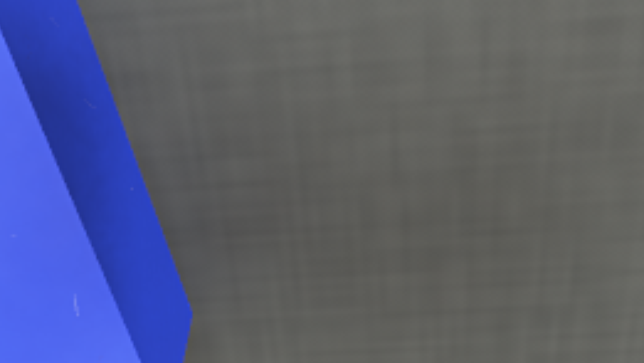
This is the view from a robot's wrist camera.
What is the distance between the camera and the spot at pixel (247, 80) (millimeters)? Tell me briefly. Answer: Its depth is about 99 millimeters.
Can you tell if the spot at pixel (534, 141) is more than 200 millimeters away from the camera? Answer: No
distance from the spot at pixel (117, 193) to the spot at pixel (534, 141) (millimeters)? Tell me briefly. Answer: I'd say 50 millimeters.
Is the spot at pixel (112, 262) farther from the camera than the spot at pixel (551, 354), or is it the other way around? Tell me briefly. Answer: the spot at pixel (551, 354)
